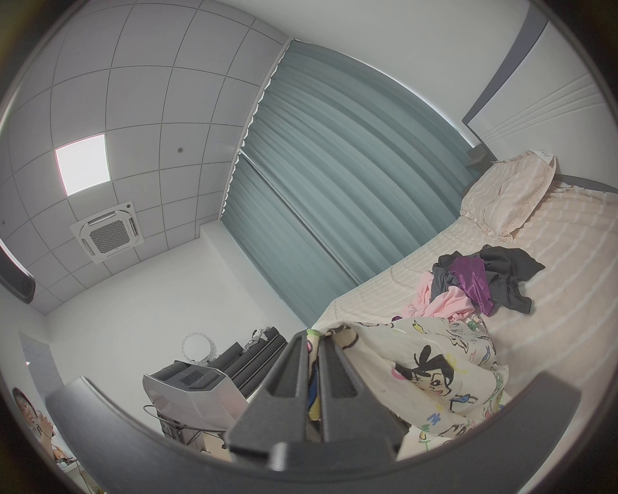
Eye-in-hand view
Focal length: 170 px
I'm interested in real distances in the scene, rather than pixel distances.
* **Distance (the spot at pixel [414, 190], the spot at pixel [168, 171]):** 2.82 m
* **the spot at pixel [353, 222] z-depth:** 1.72 m
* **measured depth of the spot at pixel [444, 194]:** 1.14 m
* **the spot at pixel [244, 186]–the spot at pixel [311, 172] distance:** 1.30 m
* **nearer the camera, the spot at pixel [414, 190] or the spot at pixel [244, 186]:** the spot at pixel [414, 190]
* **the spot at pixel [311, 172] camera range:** 1.77 m
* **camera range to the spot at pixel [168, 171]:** 1.65 m
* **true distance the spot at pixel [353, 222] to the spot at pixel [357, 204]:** 0.20 m
